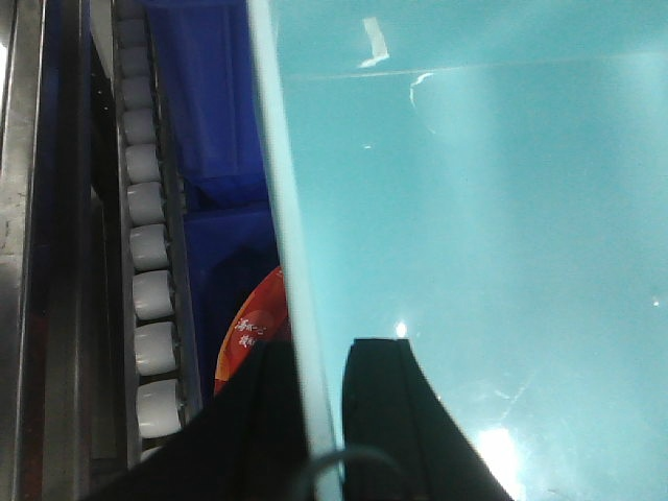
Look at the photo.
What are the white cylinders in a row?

They are small rollers set in a metal track.

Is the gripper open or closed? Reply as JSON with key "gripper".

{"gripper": "open"}

So how far is the bin @ (480, 231) from point (587, 342)? (Unit: cm)

6.0

What depth does the camera see point (292, 260) at? (Unit: cm)

11.2

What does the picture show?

A wrist camera looks down past dark gripper fingers at a teal plastic container, with a blue container, a red item and a strip of white rollers to the left.

